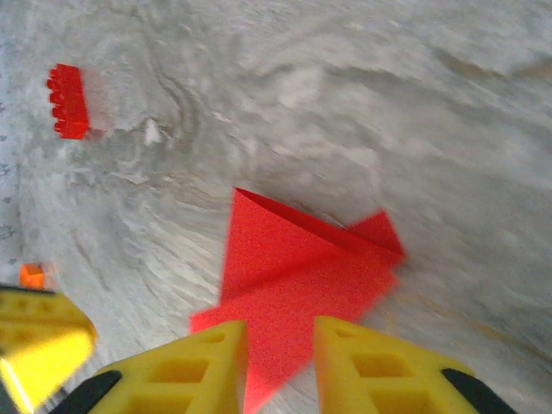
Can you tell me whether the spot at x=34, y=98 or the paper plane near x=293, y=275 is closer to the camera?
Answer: the paper plane near x=293, y=275
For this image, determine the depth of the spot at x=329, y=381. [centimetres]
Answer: 7.0 centimetres
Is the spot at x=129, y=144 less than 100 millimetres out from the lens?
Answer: no
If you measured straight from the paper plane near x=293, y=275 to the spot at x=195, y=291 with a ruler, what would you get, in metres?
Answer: 0.101 metres
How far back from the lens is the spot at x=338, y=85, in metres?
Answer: 0.127 metres
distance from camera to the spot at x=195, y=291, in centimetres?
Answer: 20.7 centimetres
